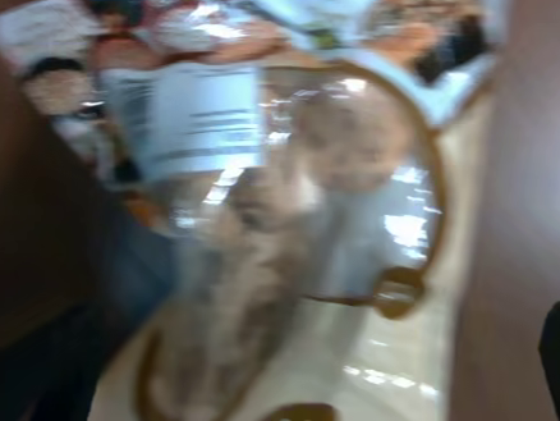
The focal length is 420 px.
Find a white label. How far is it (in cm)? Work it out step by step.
Position in the image: (186, 105)
Opposite edges: (120, 126), (259, 112)
Apparent span = sqrt((259 - 120)^2 + (126 - 112)^2) = 140 px
Actual span: about 4.5 cm
Depth = focal length * actual span / apparent span = 420 * 4.5 / 140 = 13.5 cm
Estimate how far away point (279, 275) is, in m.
0.146
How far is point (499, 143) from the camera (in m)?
0.159
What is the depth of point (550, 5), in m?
0.153
